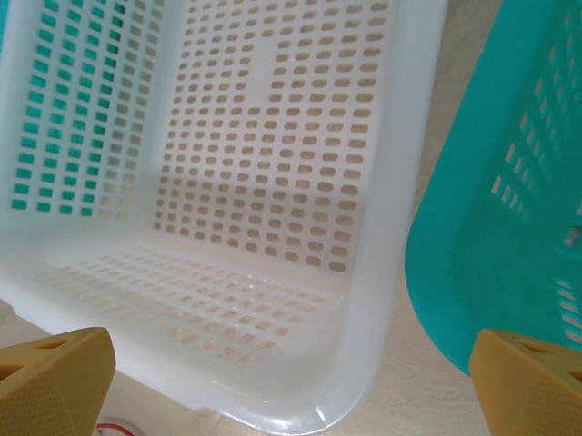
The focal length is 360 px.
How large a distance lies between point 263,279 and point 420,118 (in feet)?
0.52

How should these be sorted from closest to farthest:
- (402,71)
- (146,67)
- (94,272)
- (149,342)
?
1. (402,71)
2. (149,342)
3. (94,272)
4. (146,67)

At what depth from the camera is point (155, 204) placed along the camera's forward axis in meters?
0.30

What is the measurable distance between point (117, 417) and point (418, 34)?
14.07 inches

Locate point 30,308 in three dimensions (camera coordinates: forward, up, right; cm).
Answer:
(19.5, -5.1, -14.2)

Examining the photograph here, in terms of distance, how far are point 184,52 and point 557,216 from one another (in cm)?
28.2

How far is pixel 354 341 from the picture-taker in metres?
0.11

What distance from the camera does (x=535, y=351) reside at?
3.03 inches

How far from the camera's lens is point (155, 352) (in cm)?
15.6

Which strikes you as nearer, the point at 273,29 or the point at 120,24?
the point at 273,29

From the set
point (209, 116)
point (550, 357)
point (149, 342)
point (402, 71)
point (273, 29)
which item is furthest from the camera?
point (209, 116)

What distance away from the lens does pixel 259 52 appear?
0.26 m

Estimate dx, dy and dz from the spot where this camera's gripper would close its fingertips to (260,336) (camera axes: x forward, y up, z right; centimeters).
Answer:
(7.8, -2.4, -1.4)

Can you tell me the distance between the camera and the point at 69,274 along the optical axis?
224 mm

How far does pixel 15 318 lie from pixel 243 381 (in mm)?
390

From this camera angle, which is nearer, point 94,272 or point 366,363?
point 366,363

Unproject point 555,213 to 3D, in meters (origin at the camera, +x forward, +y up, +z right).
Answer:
(0.170, 0.001, 0.128)

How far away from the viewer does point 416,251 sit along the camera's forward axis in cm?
11.6

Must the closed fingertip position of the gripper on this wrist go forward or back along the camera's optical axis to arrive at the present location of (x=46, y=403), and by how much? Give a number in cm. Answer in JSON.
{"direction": "back", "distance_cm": 2.2}

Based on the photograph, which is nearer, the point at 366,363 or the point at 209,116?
the point at 366,363

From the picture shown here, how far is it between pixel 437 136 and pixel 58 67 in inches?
10.35

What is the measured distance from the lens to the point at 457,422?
18.7cm

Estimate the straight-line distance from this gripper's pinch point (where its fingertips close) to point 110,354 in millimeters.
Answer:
49

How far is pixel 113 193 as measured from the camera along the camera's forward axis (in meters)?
0.30

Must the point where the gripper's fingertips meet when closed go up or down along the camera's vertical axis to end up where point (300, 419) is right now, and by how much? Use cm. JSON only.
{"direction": "down", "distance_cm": 3.3}

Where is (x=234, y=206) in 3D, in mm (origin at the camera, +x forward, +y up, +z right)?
(257, 7, -39)
